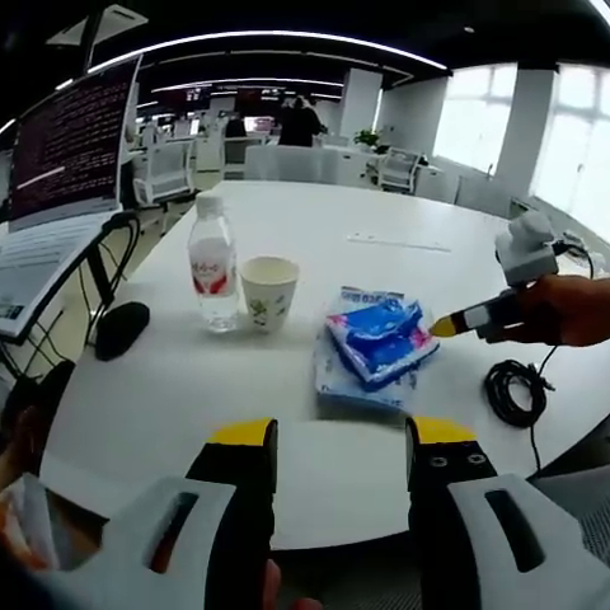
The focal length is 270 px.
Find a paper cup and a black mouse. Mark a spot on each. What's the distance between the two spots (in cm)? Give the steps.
Paper cup: pixel (276, 289), depth ≈ 29.5 cm
Black mouse: pixel (123, 323), depth ≈ 27.0 cm
Gap in the image plane ≈ 22.1 cm
Depth gap = 29.5 − 27.0 = 2.5 cm
Straight-line distance = √(gap in the image plane² + depth gap²) = √(22.1² + 2.5²) = 22.2 cm
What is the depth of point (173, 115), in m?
2.374
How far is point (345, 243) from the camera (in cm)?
60.6
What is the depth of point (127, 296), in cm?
34.2
